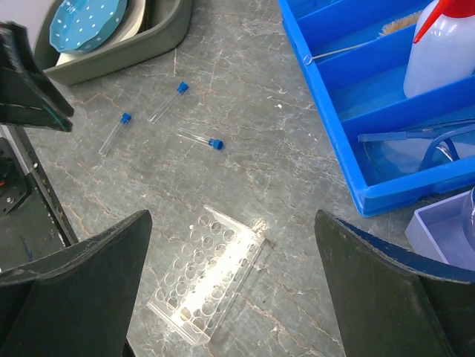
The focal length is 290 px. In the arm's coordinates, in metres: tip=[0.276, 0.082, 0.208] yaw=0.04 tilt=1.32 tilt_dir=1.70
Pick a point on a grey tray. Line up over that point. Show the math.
Grey tray: pixel (171, 15)
Spot straight below the gripper: (292, 270)
Offset right in the image ≈ -0.148 m
Offset up in the image ≈ 0.396 m
Image right, in the arm's axes = (cos(yaw), sin(yaw)) = (cos(0.04), sin(0.04)) = (0.999, 0.040)
Image up, in the arm's axes = (-sin(yaw), cos(yaw)) = (-0.040, 0.999)
Move = offset right · image right + offset up · image up = -0.148 · (0.999, 0.040) + 0.396 · (-0.040, 0.999) = (-0.164, 0.390) m
Goal = tip + move = (0.276, 0.082) + (-0.164, 0.390) = (0.112, 0.472) m
Distance to move = √((-0.164)² + 0.390²) = 0.423 m
Lined up before the move (within 0.02 m)? 0.423 ≥ 0.02, so no
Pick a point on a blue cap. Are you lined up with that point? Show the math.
Blue cap: pixel (182, 88)
Spot straight below the gripper: (292, 270)
Offset right in the image ≈ -0.151 m
Offset up in the image ≈ 0.292 m
Image right, in the arm's axes = (cos(yaw), sin(yaw)) = (cos(0.04), sin(0.04)) = (0.999, 0.040)
Image up, in the arm's axes = (-sin(yaw), cos(yaw)) = (-0.040, 0.999)
Move = offset right · image right + offset up · image up = -0.151 · (0.999, 0.040) + 0.292 · (-0.040, 0.999) = (-0.163, 0.286) m
Goal = tip + move = (0.276, 0.082) + (-0.163, 0.286) = (0.113, 0.368) m
Distance to move = √((-0.163)² + 0.286²) = 0.329 m
Lined up (within 0.02 m)? 0.329 ≥ 0.02, so no
